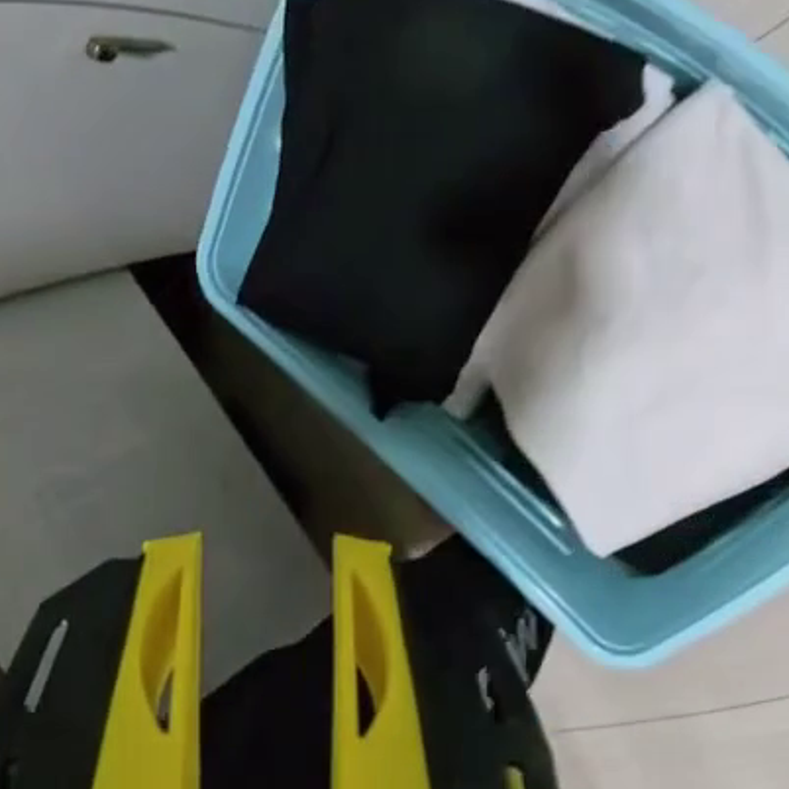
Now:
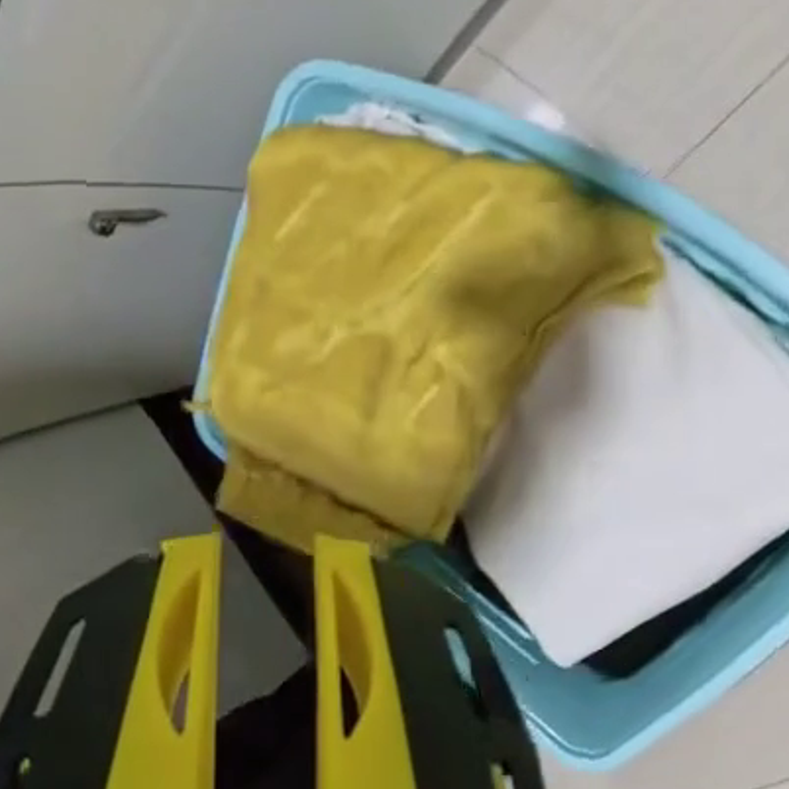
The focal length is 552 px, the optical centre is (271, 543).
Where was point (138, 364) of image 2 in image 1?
[128, 225]
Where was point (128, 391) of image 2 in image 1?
[119, 255]
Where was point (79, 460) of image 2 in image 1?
[61, 330]
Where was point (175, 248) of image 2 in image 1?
[182, 87]
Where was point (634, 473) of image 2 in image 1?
[697, 352]
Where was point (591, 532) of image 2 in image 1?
[645, 412]
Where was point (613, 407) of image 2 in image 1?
[680, 278]
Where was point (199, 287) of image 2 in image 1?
[200, 140]
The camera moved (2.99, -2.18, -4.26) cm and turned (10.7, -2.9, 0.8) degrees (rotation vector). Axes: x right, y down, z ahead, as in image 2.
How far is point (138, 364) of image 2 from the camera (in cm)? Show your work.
Same point in image 1: (128, 225)
Lens distortion: too large to triangulate
Estimated depth ~ 64.5 cm
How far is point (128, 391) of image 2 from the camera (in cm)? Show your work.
Same point in image 1: (119, 255)
Lens distortion: too large to triangulate
Estimated depth ~ 68.5 cm
